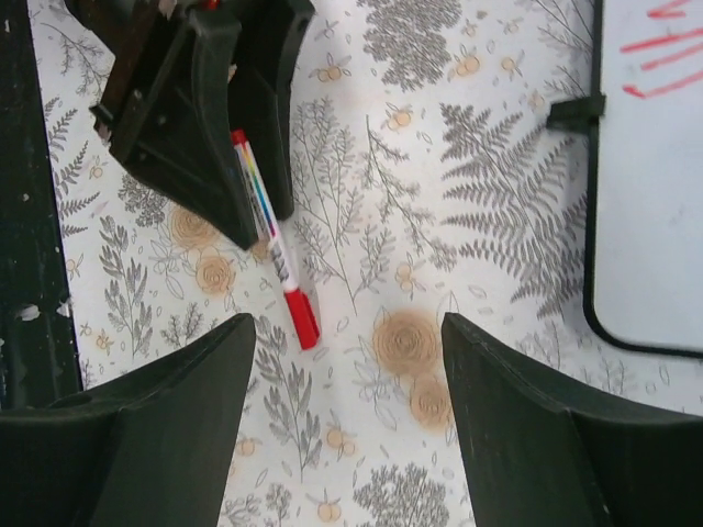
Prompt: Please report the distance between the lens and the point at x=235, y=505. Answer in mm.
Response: 287 millimeters

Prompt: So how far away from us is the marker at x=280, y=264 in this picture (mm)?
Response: 271 millimeters

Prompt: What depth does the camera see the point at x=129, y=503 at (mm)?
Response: 70 millimeters

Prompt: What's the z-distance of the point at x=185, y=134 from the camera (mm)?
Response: 209 millimeters

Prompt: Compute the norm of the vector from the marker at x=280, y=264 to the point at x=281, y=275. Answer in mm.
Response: 8 millimeters

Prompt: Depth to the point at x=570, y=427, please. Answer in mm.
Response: 63 millimeters

